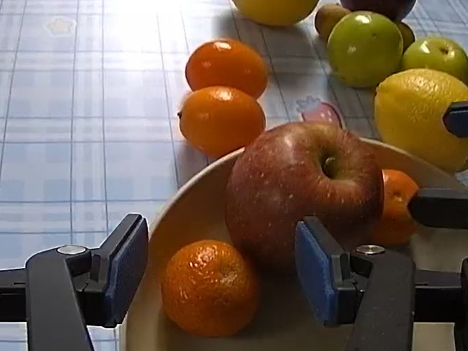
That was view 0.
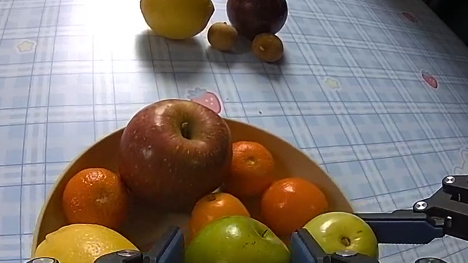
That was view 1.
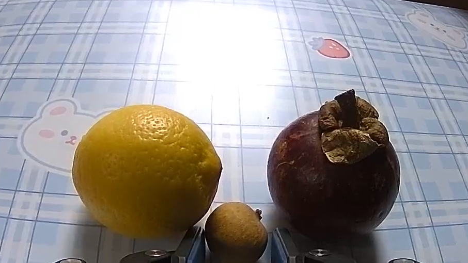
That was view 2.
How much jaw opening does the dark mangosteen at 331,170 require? 0.053 m
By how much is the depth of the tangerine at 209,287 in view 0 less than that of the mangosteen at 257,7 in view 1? 0.161 m
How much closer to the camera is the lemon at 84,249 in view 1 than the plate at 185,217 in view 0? 0.051 m
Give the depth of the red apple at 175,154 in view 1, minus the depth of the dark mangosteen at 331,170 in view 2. 0.048 m
